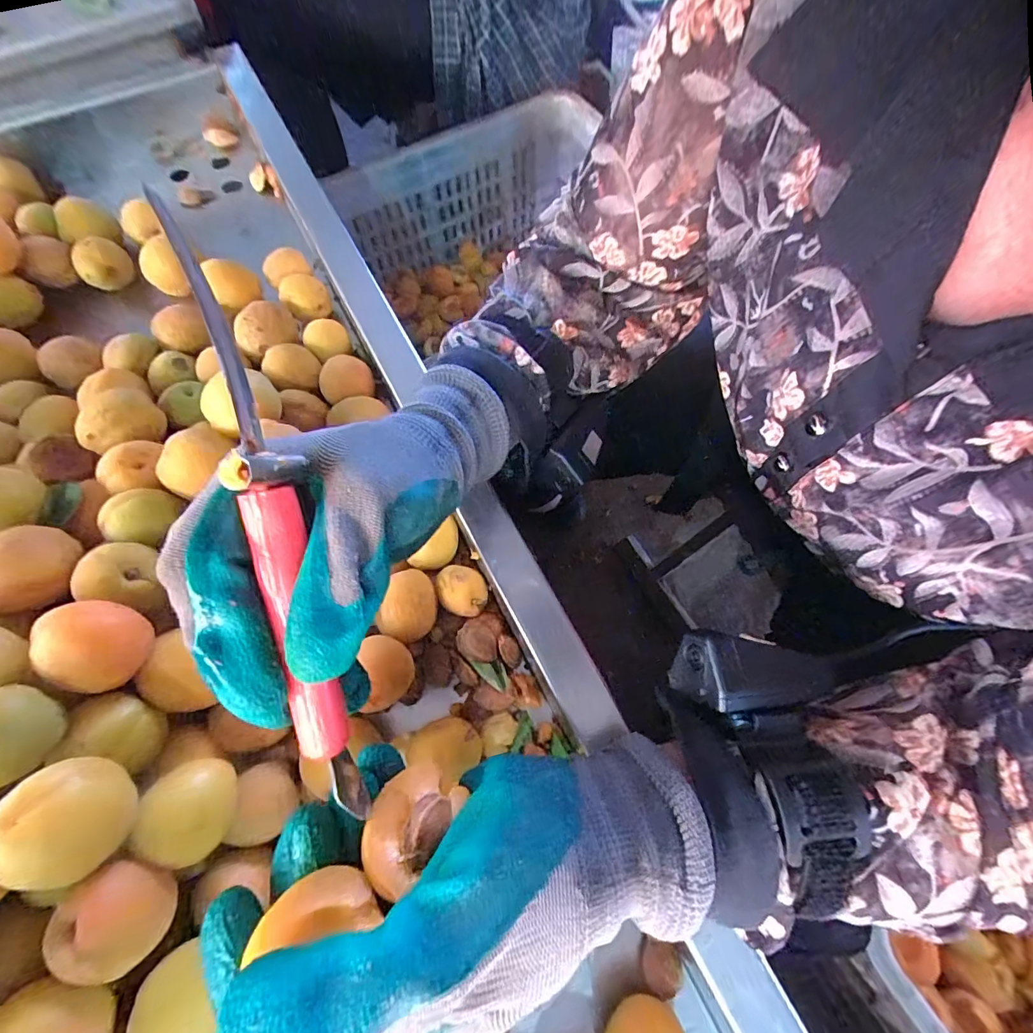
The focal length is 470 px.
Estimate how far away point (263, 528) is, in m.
0.144
